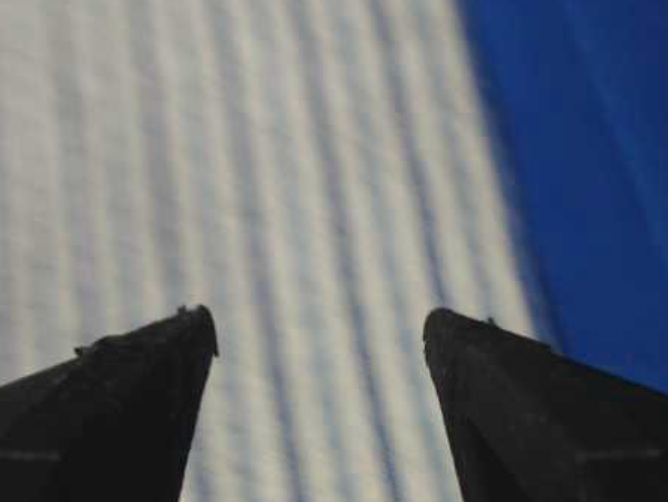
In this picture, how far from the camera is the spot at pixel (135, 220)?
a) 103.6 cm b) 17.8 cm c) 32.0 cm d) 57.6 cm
c
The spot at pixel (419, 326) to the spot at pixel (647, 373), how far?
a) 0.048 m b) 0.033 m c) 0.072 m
c
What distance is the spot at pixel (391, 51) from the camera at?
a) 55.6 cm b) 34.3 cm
b
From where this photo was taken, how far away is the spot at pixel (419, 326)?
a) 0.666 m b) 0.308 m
b
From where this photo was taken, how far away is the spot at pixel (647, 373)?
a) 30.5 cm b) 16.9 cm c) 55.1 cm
a
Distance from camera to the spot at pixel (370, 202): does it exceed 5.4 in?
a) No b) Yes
b
